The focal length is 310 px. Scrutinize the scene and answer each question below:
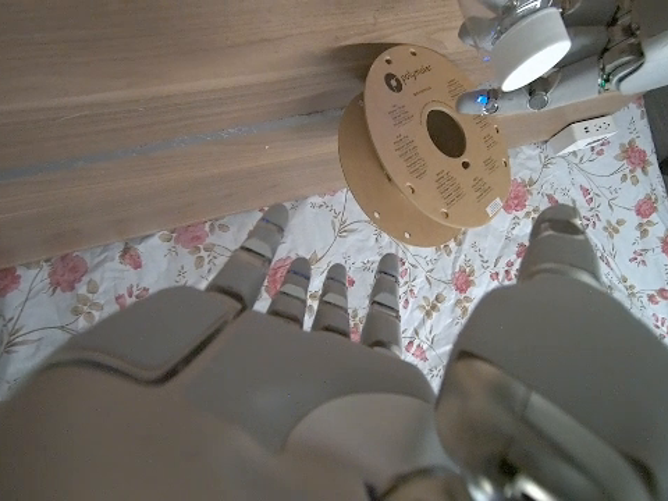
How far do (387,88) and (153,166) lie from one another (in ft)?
0.989

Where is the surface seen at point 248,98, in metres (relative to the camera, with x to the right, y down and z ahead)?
(-0.089, -0.151, 0.349)

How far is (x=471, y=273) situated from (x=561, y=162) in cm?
40.3

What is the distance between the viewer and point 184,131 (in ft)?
1.212

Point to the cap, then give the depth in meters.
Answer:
[533,41], 0.156 meters

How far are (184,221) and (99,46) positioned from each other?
35.9 centimetres

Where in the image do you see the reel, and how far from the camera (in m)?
(426,144), 0.304 m

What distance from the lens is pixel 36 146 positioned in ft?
1.097

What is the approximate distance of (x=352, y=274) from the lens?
651 millimetres

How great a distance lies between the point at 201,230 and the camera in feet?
2.044

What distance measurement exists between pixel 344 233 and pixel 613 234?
28.45 inches

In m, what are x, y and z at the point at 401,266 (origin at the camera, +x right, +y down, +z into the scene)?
(0.151, 0.033, 0.666)

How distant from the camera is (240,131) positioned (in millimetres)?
396

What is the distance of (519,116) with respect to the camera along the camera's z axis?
23.70 inches

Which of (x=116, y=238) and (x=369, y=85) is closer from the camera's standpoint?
(x=369, y=85)

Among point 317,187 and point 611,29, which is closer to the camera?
point 611,29

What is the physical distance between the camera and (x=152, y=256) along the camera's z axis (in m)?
0.609

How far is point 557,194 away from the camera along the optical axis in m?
0.755

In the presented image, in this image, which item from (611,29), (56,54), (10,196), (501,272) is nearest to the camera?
(611,29)
